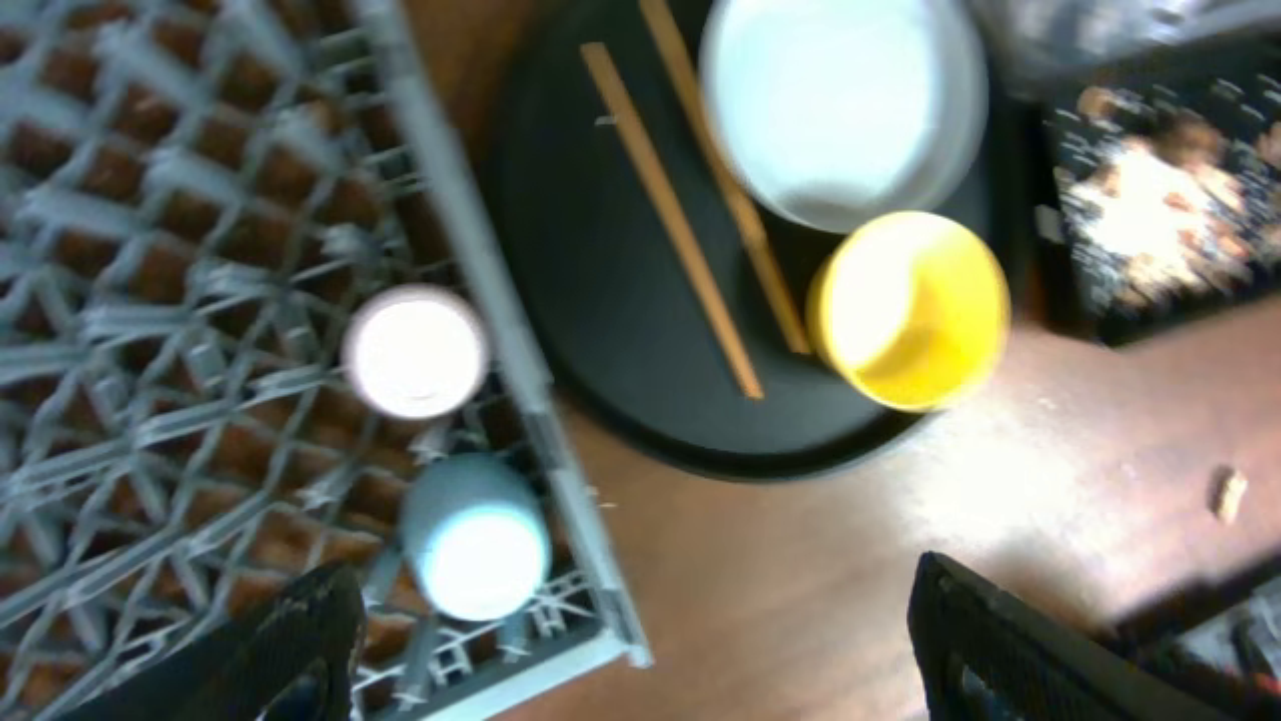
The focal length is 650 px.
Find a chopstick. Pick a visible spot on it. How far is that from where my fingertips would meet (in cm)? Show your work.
Where the fingertips would meet: pixel (635, 592), depth: about 9.5 cm
Chopstick: pixel (637, 147), depth: about 40.0 cm
Forward = object depth - fingertip depth = 40.0 - 9.5 = 30.5 cm
Right of the fingertips: about -0.2 cm
Down from the fingertips: about -16.6 cm
Straight-line distance = sqrt(forward^2 + right^2 + down^2) = sqrt(30.5^2 + (-0.2)^2 + (-16.6)^2) = 34.7 cm
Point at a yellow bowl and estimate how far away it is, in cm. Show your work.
Position in the image: (909, 293)
Edges: (853, 383), (978, 237)
Apparent size = sqrt((978 - 853)^2 + (383 - 237)^2) = 192 px
Physical size: about 11.8 cm
Depth = focal length * physical size / apparent size = 650 * 11.8 / 192 = 39.9 cm
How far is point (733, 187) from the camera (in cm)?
41.2
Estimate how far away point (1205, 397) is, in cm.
50.4
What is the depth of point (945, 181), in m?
0.429
